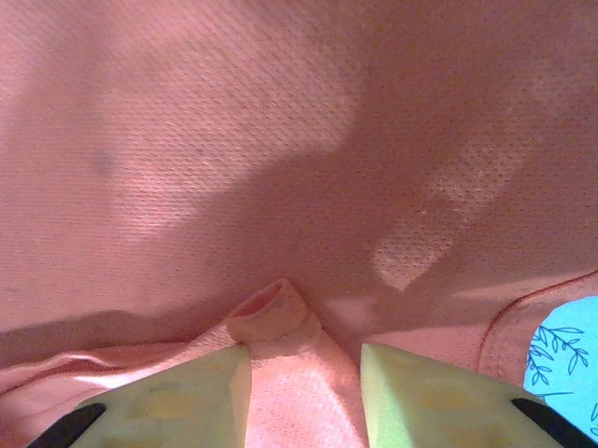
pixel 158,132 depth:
9.0 cm
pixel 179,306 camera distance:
10.7 cm
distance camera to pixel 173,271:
10.3 cm
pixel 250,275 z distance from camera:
10.2 cm
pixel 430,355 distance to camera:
10.8 cm
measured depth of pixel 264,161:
9.1 cm
